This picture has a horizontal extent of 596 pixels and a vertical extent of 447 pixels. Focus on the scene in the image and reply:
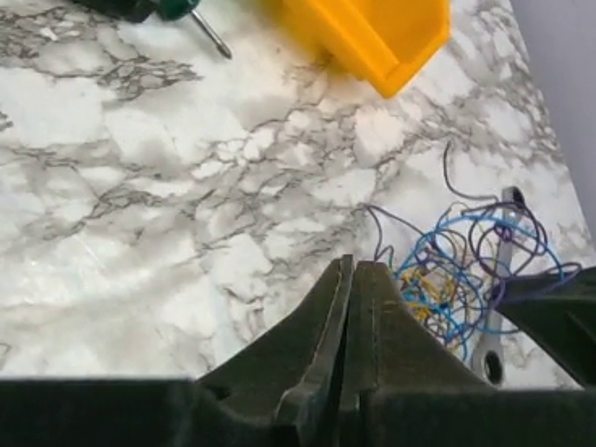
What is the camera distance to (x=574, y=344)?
32.7cm

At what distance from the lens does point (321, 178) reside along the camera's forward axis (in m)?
0.454

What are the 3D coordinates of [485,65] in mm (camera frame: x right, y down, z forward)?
(213, -180, 697)

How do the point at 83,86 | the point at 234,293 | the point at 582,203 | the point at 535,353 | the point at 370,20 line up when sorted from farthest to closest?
the point at 582,203 → the point at 535,353 → the point at 370,20 → the point at 234,293 → the point at 83,86

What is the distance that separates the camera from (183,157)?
0.378 metres

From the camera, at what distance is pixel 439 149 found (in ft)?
1.899

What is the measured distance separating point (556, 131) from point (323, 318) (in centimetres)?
79.8

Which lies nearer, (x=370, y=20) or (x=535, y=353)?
(x=370, y=20)

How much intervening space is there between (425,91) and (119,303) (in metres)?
0.370

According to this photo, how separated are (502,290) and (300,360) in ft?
0.852

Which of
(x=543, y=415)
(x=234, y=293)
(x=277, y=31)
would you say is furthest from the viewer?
(x=277, y=31)

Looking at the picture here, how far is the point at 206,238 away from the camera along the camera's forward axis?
374mm

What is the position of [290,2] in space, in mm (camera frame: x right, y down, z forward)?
(-4, -151, 431)

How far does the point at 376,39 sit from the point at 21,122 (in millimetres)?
244

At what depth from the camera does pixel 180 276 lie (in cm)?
35.6

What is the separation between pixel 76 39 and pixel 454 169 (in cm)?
35.6

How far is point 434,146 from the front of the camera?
573 millimetres

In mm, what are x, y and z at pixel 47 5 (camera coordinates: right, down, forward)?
(-129, -114, 344)

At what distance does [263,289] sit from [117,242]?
0.310 feet

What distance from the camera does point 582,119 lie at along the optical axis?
79.3cm

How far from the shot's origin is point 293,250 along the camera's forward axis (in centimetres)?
41.7

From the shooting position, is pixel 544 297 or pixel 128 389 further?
pixel 544 297
